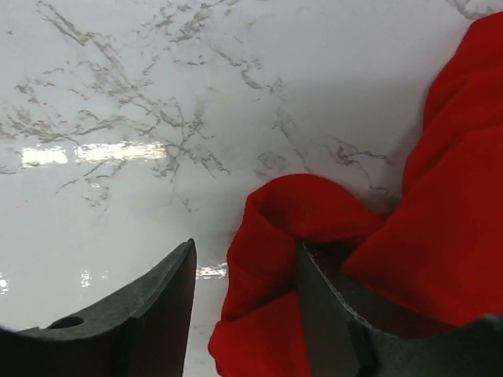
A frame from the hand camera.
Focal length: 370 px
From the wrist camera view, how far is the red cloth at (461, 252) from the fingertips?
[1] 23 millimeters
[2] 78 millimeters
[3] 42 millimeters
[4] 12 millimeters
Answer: 2
